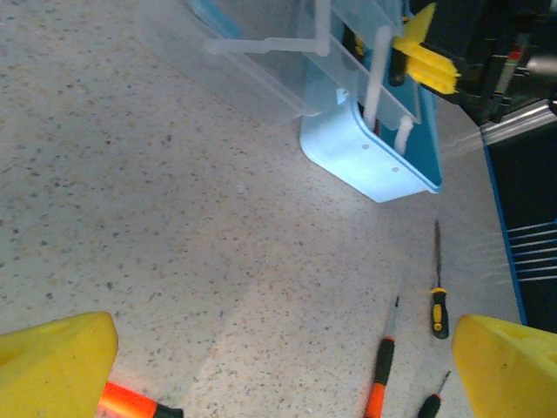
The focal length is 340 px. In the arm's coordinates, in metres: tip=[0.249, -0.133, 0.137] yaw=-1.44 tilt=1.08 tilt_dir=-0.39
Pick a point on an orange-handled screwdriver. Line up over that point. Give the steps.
Orange-handled screwdriver: at (123, 401)
Spot straight below the gripper: (121, 340)
Gap right in the image ≈ 0.002 m
Gap up in the image ≈ -0.028 m
Image right, in the arm's axes = (cos(yaw), sin(yaw)) = (cos(-1.44), sin(-1.44)) = (0.130, -0.991)
Image up, in the arm's axes = (-sin(yaw), cos(yaw)) = (0.991, 0.130)
Move = gap right × image right + gap up × image up = 0.002 × (0.130, -0.991) + (-0.028) × (0.991, 0.130) = (-0.027, -0.006) m
Goal = tip + move = (0.249, -0.133) + (-0.027, -0.006) = (0.222, -0.139) m
Distance to move = √((-0.027)² + (-0.006)²) = 0.028 m
Lined up before the move (within 0.02 m)? 0.028 ≥ 0.02, so no
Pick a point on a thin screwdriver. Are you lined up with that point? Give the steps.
Thin screwdriver: at (432, 404)
Spot straight below the gripper: (121, 340)
Gap right in the image ≈ 0.314 m
Gap up in the image ≈ -0.052 m
Image right, in the arm's axes = (cos(yaw), sin(yaw)) = (cos(-1.44), sin(-1.44)) = (0.130, -0.991)
Image up, in the arm's axes = (-sin(yaw), cos(yaw)) = (0.991, 0.130)
Move = gap right × image right + gap up × image up = 0.314 × (0.130, -0.991) + (-0.052) × (0.991, 0.130) = (-0.011, -0.318) m
Goal = tip + move = (0.249, -0.133) + (-0.011, -0.318) = (0.238, -0.451) m
Distance to move = √((-0.011)² + (-0.318)²) = 0.318 m
Lined up (within 0.02 m)? 0.318 ≥ 0.02, so no
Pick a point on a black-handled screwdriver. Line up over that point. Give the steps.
Black-handled screwdriver: at (439, 315)
Spot straight below the gripper: (121, 340)
Gap right in the image ≈ 0.353 m
Gap up in the image ≈ 0.036 m
Image right, in the arm's axes = (cos(yaw), sin(yaw)) = (cos(-1.44), sin(-1.44)) = (0.130, -0.991)
Image up, in the arm's axes = (-sin(yaw), cos(yaw)) = (0.991, 0.130)
Move = gap right × image right + gap up × image up = 0.353 × (0.130, -0.991) + 0.036 × (0.991, 0.130) = (0.082, -0.345) m
Goal = tip + move = (0.249, -0.133) + (0.082, -0.345) = (0.331, -0.478) m
Distance to move = √(0.082² + (-0.345)²) = 0.355 m
Lined up before the move (within 0.02 m)? 0.355 ≥ 0.02, so no
